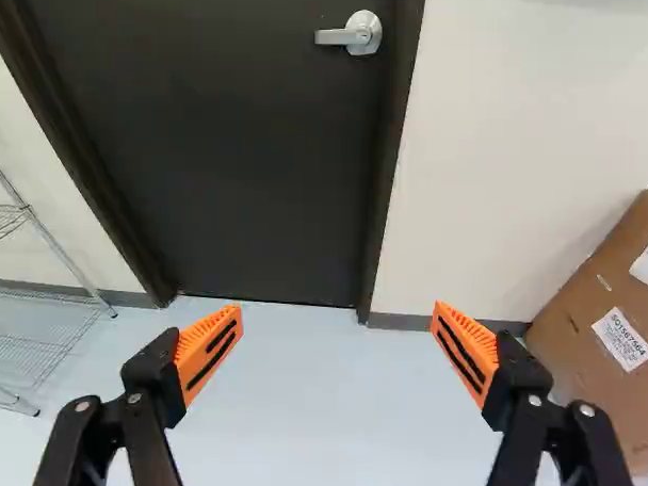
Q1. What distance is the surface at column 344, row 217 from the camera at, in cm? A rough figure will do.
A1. 89cm

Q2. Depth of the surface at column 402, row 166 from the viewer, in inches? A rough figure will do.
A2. 27in

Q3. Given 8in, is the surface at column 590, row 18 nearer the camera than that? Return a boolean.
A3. false

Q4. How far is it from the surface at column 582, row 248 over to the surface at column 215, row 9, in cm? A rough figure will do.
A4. 118cm

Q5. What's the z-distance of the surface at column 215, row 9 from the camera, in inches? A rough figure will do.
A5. 23in

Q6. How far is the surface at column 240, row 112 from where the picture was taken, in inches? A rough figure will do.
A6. 28in

